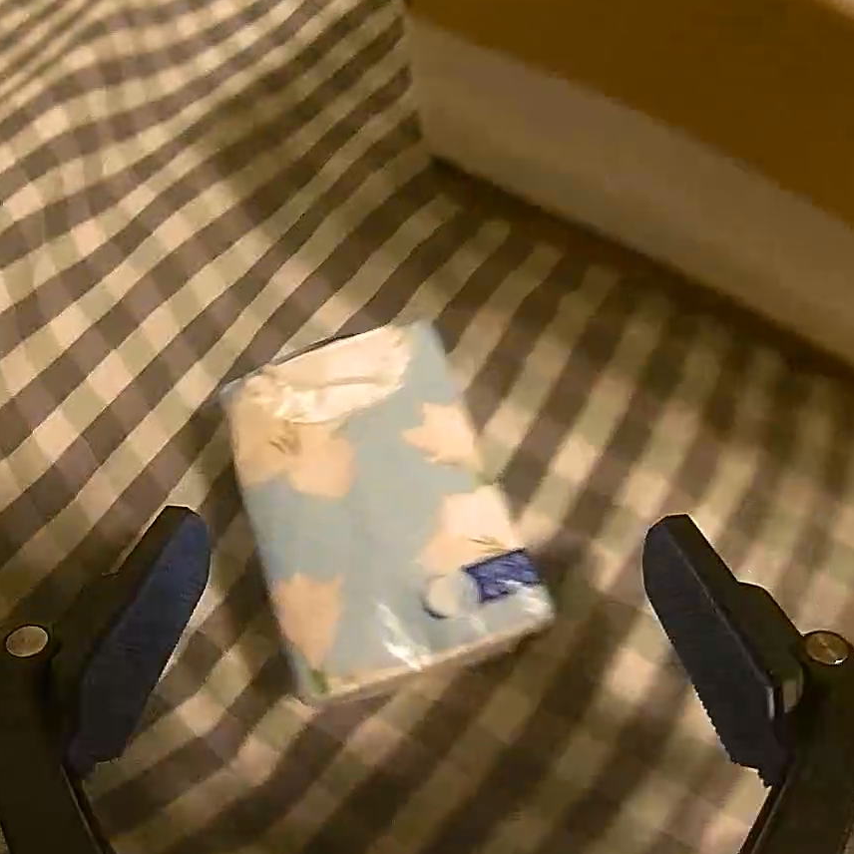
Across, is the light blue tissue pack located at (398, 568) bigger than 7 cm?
no
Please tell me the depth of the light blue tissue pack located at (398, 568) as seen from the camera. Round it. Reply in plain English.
11 cm from the camera.
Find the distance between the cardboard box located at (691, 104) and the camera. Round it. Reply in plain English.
Depth: 11 cm.
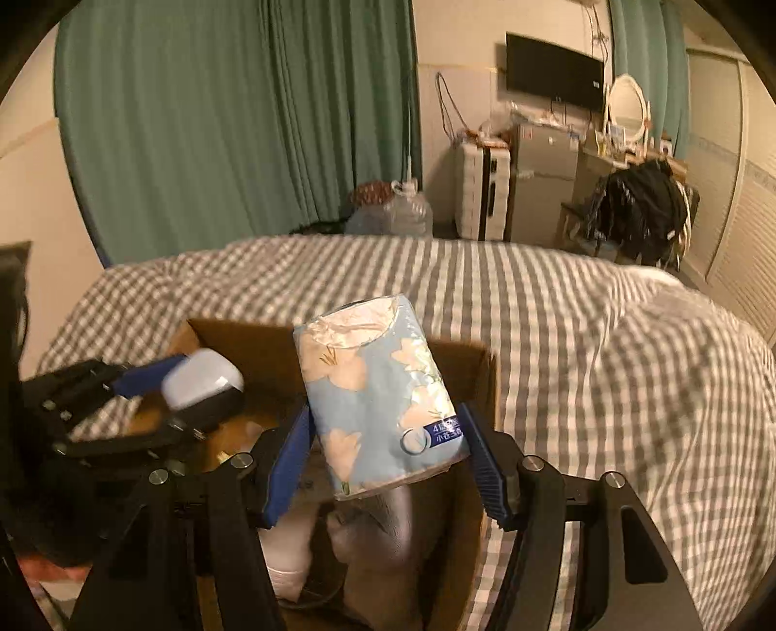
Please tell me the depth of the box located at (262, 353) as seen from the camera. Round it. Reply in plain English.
20 cm from the camera.
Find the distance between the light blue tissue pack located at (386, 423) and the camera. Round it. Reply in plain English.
Depth: 10 cm.
